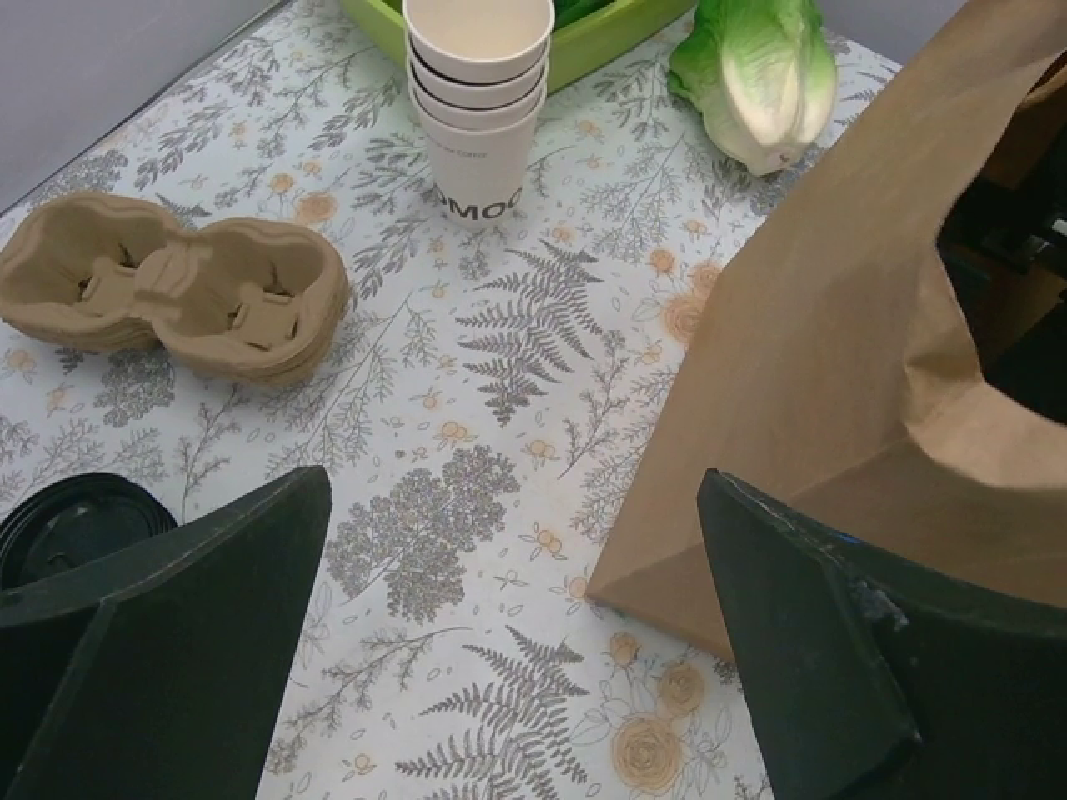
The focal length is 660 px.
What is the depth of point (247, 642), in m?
0.106
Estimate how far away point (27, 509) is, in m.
0.364
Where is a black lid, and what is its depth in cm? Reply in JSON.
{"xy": [79, 520], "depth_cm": 37.3}
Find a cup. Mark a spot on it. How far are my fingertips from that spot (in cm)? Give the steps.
Where the fingertips would meet: pixel (514, 485), depth ≈ 14.9 cm
Cup: pixel (472, 40), depth ≈ 36.8 cm
Forward = object depth - fingertip depth = 36.8 - 14.9 = 21.9 cm
Right of the fingertips ≈ -2.6 cm
Down from the fingertips ≈ -22.5 cm
Straight-line distance = √(forward² + right² + down²) = √(21.9² + (-2.6)² + (-22.5)²) = 31.5 cm
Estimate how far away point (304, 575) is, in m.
0.135
